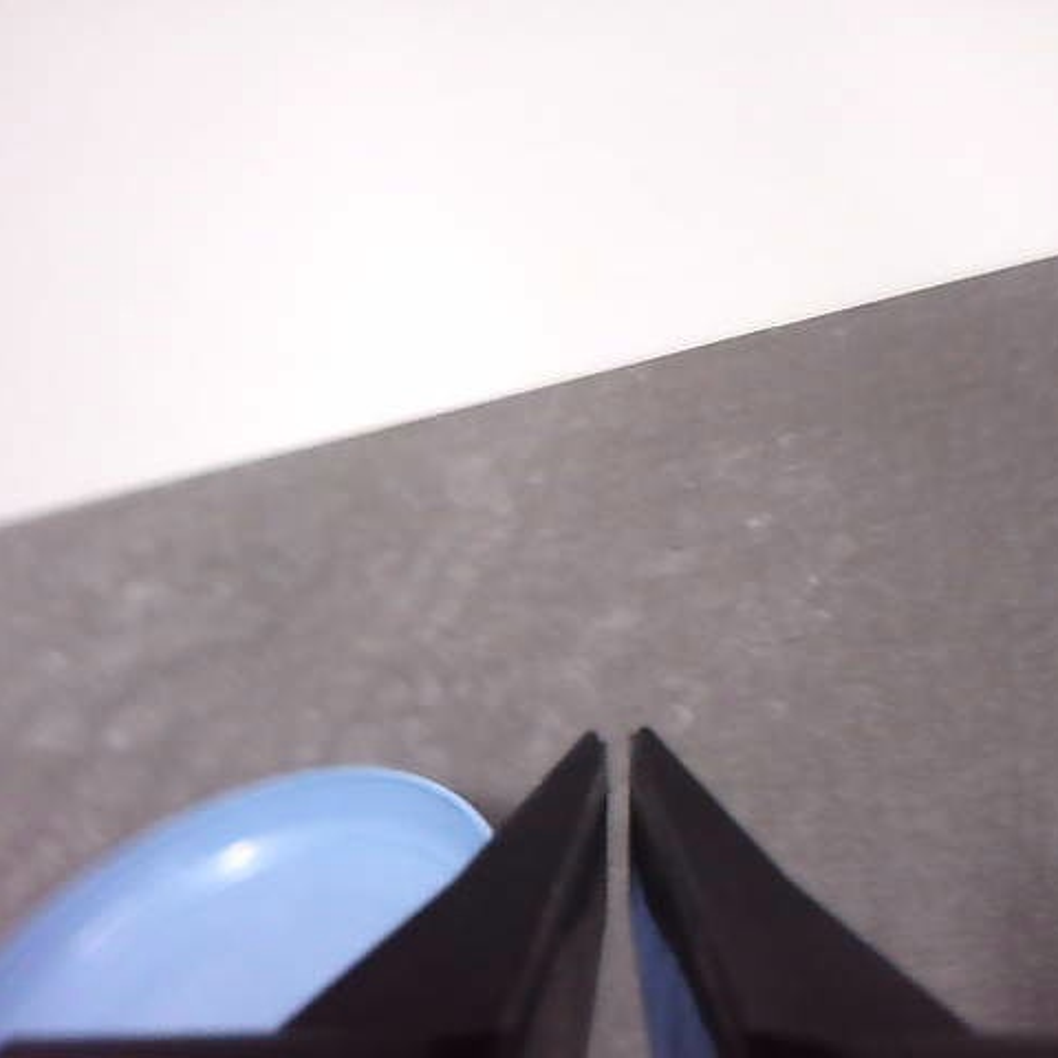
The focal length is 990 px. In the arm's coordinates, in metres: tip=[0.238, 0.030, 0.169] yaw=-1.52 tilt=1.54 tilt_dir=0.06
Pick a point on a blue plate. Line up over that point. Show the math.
Blue plate: at (221, 913)
Spot straight below the gripper: below the picture
Offset right in the picture ≈ -0.198 m
Offset up in the picture ≈ 0.170 m
Picture right, in the arm's axes = (cos(yaw), sin(yaw)) = (cos(-1.52), sin(-1.52)) = (0.051, -0.999)
Picture up, in the arm's axes = (-sin(yaw), cos(yaw)) = (0.999, 0.051)
Move = offset right × picture right + offset up × picture up = -0.198 × (0.051, -0.999) + 0.170 × (0.999, 0.051) = (0.160, 0.206) m
New position = tip + move = (0.238, 0.030) + (0.160, 0.206) = (0.398, 0.236) m
Length of the move = √(0.160² + 0.206²) = 0.261 m
Lined up before moving (within 0.02 m)? 0.261 ≥ 0.02, so no
